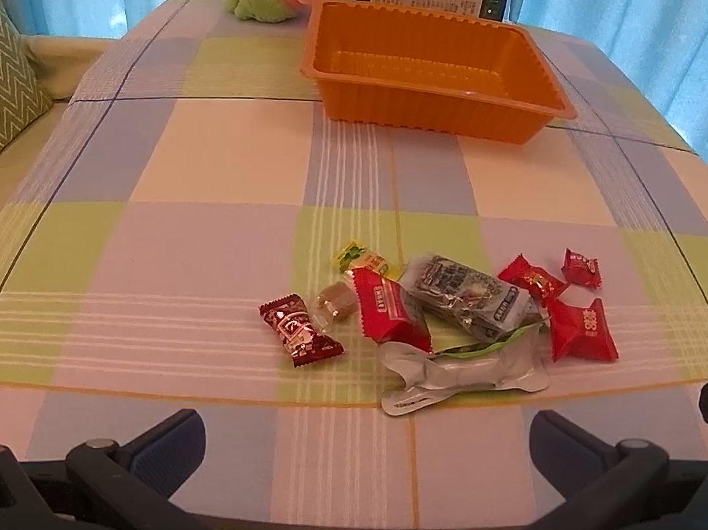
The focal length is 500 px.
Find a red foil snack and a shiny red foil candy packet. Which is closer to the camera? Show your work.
Red foil snack: pixel (287, 315), depth: about 30.2 cm
Shiny red foil candy packet: pixel (521, 273), depth: about 35.6 cm
Comparison: 30.2 < 35.6
Answer: red foil snack
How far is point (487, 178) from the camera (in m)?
0.45
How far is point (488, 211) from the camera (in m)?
0.42
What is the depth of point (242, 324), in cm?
31.3
